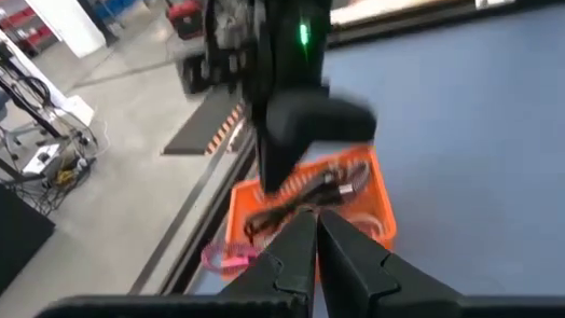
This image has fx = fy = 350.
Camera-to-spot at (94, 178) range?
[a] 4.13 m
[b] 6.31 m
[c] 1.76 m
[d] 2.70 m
d

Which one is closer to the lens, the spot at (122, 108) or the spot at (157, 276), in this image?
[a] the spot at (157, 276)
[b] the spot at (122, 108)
a

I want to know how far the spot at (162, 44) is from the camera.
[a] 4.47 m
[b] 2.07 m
a

